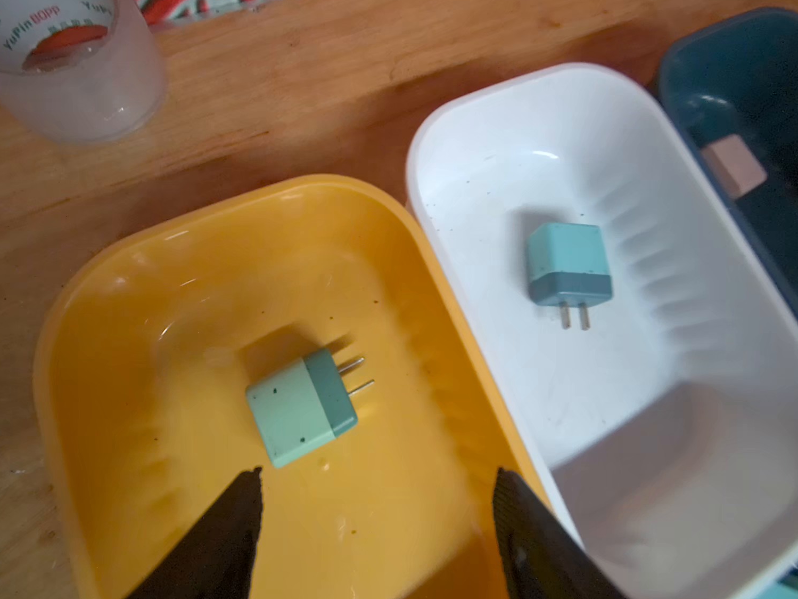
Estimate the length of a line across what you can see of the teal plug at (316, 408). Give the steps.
Real size ≈ 4.0 cm
Opposite edges: (292, 363), (332, 439)
Size in the image = √((332 - 292)² + (439 - 363)²) = 86 px
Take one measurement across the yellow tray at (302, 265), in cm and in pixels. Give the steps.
Real size ≈ 17.8 cm
Opposite edges: (35, 395), (498, 395)
Size in the image = 498 - 35 = 463 px
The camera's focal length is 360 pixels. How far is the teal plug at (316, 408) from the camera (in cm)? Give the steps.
Depth = focal length × real size / size in the image = 360 × 4.0 / 86 = 16.7 cm
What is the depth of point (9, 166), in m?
0.214
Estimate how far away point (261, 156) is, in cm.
23.7
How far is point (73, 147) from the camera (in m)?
0.222
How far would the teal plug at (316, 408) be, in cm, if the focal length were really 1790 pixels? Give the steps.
Depth = focal length × real size / size in the image = 1790 × 4.0 / 86 = 83.3 cm
